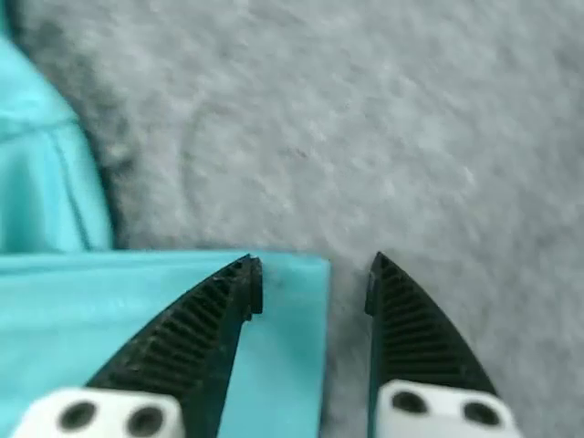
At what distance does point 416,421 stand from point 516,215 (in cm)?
8.5

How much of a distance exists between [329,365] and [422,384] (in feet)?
0.24

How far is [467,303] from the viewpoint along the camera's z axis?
0.456ft

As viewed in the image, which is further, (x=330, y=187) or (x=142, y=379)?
(x=330, y=187)

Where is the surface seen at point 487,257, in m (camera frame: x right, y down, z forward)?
(0.065, 0.014, 0.135)

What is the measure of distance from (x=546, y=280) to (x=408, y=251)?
46mm

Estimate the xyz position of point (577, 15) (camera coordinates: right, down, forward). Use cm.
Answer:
(8.2, -5.6, 11.6)

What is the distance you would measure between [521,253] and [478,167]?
33mm

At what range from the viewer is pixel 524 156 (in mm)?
127

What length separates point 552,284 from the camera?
0.14m

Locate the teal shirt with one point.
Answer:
(91, 301)

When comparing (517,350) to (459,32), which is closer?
(459,32)

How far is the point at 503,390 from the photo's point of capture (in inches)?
5.59

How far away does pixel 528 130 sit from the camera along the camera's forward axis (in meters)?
0.12

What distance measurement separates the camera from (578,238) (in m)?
0.13

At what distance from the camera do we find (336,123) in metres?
0.13

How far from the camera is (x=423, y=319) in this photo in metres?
0.10
